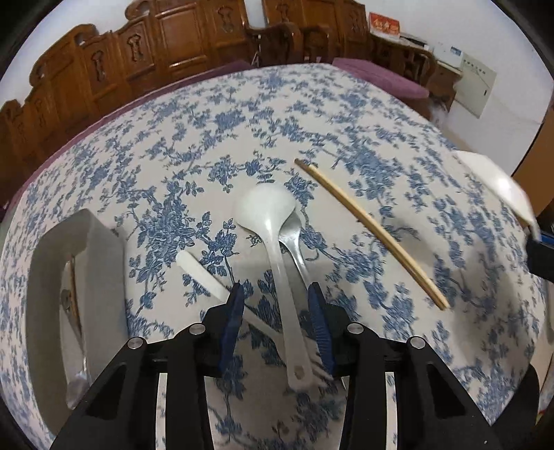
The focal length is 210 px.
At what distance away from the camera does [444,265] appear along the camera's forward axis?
15.5 cm

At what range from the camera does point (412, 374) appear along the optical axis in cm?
5.0

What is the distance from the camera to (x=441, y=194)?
0.199 m

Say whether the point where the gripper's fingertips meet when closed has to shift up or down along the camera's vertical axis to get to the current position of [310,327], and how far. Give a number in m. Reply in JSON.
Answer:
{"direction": "down", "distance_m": 0.030}

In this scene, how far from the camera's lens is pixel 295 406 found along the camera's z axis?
10.9cm

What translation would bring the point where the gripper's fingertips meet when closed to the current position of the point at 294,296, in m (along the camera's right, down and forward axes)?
(0.013, 0.010, 0.020)

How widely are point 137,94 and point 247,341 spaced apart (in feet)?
4.019

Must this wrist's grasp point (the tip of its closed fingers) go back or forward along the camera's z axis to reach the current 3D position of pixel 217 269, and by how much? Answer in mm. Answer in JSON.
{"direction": "forward", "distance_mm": 33}

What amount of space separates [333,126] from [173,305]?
28.9 centimetres

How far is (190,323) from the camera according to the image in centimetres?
14.1

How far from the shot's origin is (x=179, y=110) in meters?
0.325

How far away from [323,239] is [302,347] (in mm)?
88

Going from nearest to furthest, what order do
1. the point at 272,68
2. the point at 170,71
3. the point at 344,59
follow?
the point at 272,68
the point at 170,71
the point at 344,59

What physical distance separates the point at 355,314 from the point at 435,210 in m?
0.153

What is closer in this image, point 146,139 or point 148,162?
point 148,162

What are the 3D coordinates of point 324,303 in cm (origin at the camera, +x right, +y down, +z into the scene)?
(2.3, 3.3, 9.9)

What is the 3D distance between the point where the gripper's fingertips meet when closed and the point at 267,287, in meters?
0.026

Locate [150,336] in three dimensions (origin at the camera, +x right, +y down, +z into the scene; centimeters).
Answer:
(-10.1, 8.0, 13.4)

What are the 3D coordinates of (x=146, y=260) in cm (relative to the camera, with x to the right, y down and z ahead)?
(-11.9, 2.3, 16.8)

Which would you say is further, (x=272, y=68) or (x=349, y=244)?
(x=272, y=68)

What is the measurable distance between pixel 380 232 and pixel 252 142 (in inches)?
7.22

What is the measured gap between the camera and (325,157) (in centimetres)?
22.8

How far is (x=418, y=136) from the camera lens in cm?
26.4

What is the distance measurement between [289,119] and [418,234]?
230mm

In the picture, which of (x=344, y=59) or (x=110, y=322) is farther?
(x=344, y=59)

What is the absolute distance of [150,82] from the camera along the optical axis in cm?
73.3

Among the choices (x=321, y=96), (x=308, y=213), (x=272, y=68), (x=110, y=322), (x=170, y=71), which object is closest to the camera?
(x=110, y=322)
